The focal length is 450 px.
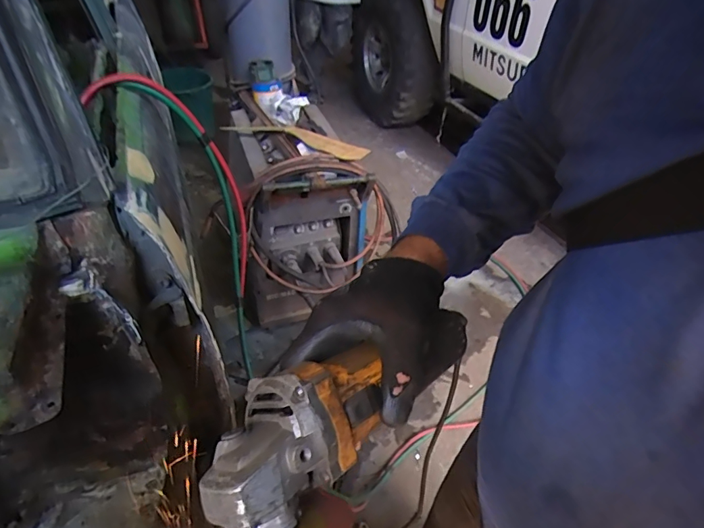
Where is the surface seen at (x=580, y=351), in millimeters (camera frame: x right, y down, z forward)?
(139, 53, 271)

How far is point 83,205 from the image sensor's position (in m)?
0.441

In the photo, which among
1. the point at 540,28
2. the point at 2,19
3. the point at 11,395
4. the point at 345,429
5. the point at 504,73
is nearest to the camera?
the point at 345,429

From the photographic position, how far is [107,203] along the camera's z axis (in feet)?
1.561

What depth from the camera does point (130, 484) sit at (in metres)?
0.394

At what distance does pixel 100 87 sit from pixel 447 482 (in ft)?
2.814

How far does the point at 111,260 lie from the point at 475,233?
14.05 inches

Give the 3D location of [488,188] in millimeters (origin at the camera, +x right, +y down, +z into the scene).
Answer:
(121, -67, 395)

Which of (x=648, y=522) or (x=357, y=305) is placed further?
(x=357, y=305)

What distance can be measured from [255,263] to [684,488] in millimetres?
1315

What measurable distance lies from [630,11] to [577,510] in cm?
28.9

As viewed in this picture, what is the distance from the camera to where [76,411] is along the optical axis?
42.5cm

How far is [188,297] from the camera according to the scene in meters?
0.512

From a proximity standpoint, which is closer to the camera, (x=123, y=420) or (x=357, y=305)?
(x=357, y=305)

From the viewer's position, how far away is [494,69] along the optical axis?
224.7 cm

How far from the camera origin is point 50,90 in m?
0.465

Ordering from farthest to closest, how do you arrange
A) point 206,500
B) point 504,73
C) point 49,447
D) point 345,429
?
point 504,73
point 49,447
point 345,429
point 206,500

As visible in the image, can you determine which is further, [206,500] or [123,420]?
[123,420]

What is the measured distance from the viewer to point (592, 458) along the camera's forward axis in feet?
0.890

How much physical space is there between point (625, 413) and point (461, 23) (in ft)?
8.352

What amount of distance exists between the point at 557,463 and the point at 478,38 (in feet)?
8.044

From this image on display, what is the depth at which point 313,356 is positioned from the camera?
1.084 ft

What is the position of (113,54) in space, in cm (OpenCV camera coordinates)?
(-52.8, -46.6, 99.1)
